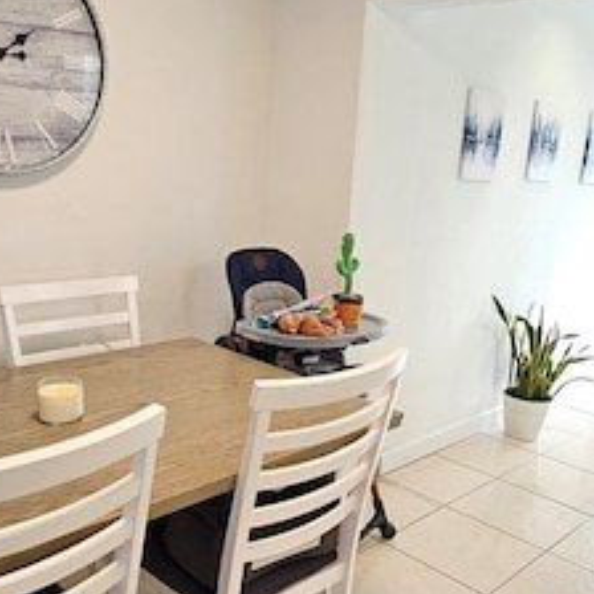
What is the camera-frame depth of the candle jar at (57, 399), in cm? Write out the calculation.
Edge pixels: (36, 402), (85, 402)
Actual span parallel to the image plane ≈ 11.9 cm
Span in the image = 85 - 36 = 49 px
Focal length ≈ 680 px
Depth = focal length × actual span / span in the image = 680 × 11.9 / 49 = 165.1 cm
